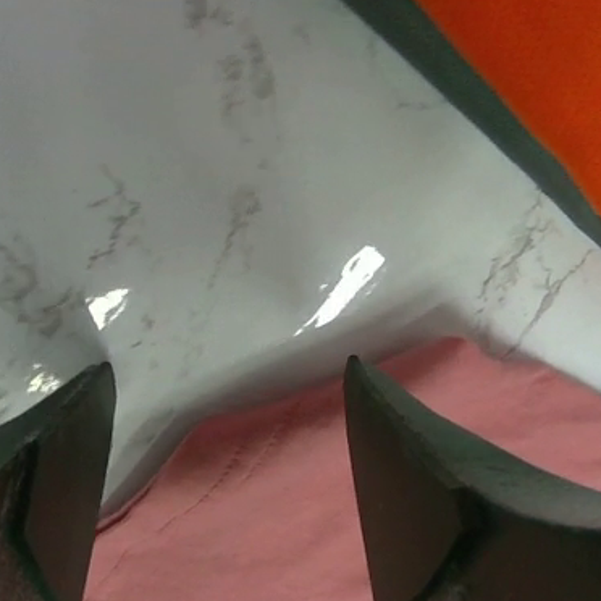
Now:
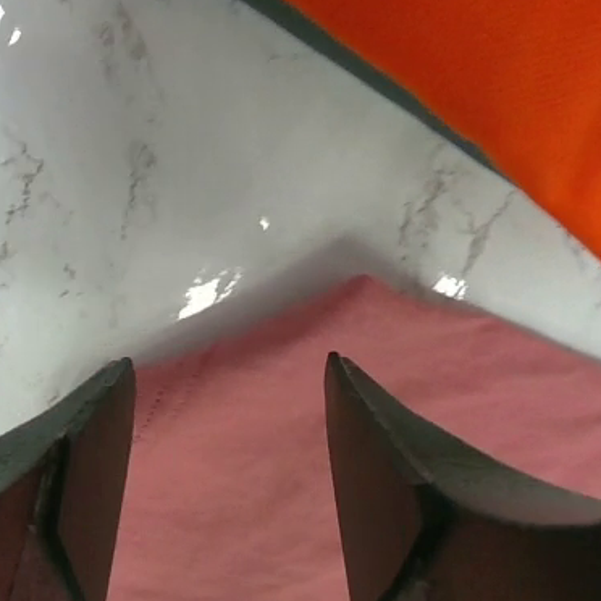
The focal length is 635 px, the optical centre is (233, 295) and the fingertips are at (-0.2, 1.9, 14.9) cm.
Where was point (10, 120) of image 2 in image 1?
[111, 158]
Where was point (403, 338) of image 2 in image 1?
[466, 389]
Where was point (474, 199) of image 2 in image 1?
[555, 256]
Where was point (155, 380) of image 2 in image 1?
[230, 437]
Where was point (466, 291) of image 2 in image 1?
[527, 343]
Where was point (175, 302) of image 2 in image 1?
[253, 354]
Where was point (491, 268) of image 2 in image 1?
[555, 322]
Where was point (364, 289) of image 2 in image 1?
[446, 347]
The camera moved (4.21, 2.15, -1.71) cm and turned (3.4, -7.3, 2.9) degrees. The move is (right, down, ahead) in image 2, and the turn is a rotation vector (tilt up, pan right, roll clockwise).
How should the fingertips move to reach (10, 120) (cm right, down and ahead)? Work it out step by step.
Same point in image 1: (111, 158)
Lens distortion: small
Without the rotation = (111, 158) rotated by (-3.4, 7.3, -2.9) degrees = (189, 203)
Shift in x = 189 − 10 = 179 px
Pixels from centre = 189 − 233 = -44 px
Depth = (focal length × move right − pixels from centre × move ahead) ÷ shift = (635 × 4.21 − (-44) × (-1.71)) ÷ 179 = (2673.35 − 75.24) ÷ 179 = 2598.11 ÷ 179 = 14.5 cm
Right of the camera = (x − centre x) × depth ÷ focal length = (10 − 233) × 14.5 ÷ 635 = -5.1 cm
Down from the camera = (y − centre y) × depth ÷ focal length = (120 − 295) × 14.5 ÷ 635 = -4.0 cm
Offset = (right, down, depth) − fingertips = (-5.1, -4.0, 14.5) − (-0.2, 1.9, 14.9) = (-4.9, -5.9, -0.4) cm
Between the fingers? no
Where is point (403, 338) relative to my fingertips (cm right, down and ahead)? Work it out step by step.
Same point in image 1: (466, 389)
Lens distortion: small
Without the rotation = (466, 389) rotated by (-3.4, 7.3, -2.9) degrees = (572, 420)
Shift in x = 572 − 403 = 169 px
Pixels from centre = 572 − 233 = 339 px
Depth = (focal length × move right − pixels from centre × move ahead) ÷ shift = (635 × 4.21 − 339 × (-1.71)) ÷ 169 = (2673.35 − (-579.69)) ÷ 169 = 3253.04 ÷ 169 = 19.2 cm
Right of the camera = (x − centre x) × depth ÷ focal length = (403 − 233) × 19.2 ÷ 635 = 5.1 cm
Down from the camera = (y − centre y) × depth ÷ focal length = (338 − 295) × 19.2 ÷ 635 = 1.3 cm
Offset = (right, down, depth) − fingertips = (5.1, 1.3, 19.2) − (-0.2, 1.9, 14.9) = (5.3, -0.6, 4.3) cm
Between the fingers? no
